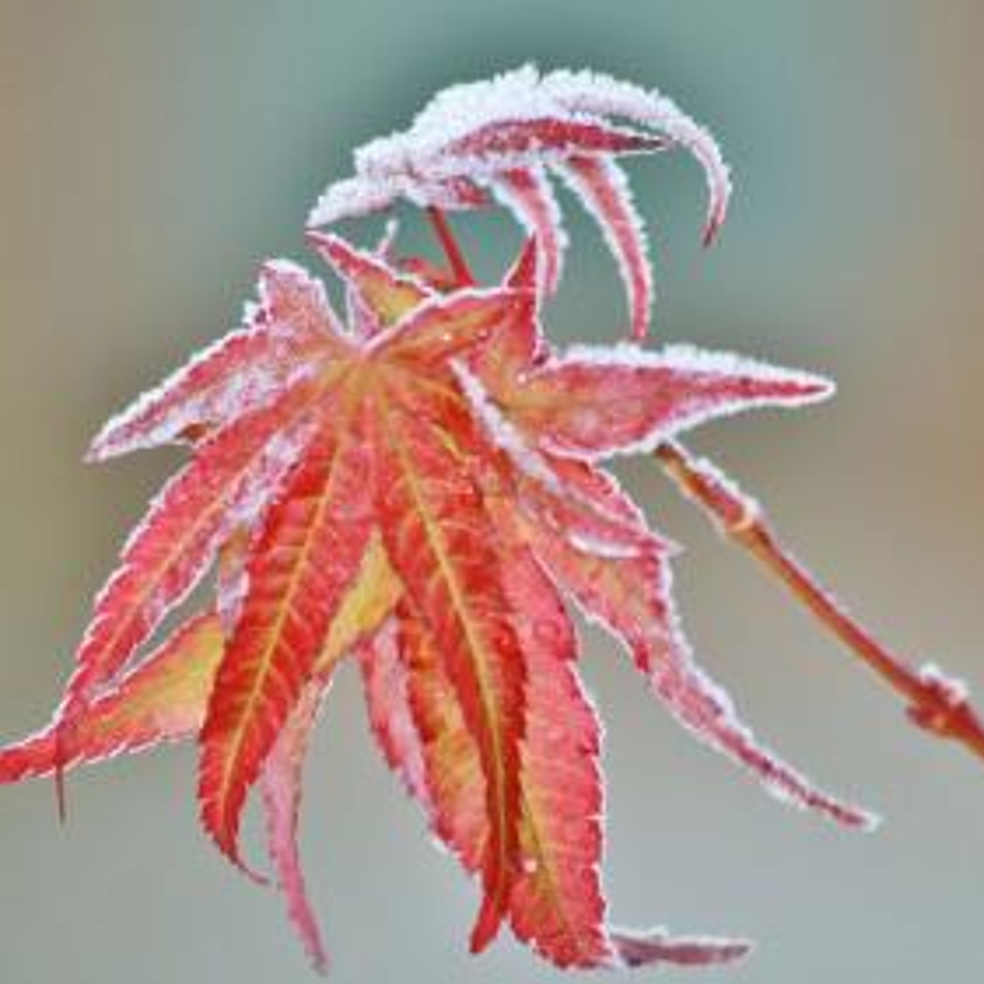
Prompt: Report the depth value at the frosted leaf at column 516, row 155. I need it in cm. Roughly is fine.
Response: The frosted leaf at column 516, row 155 sits about 22 centimetres away.

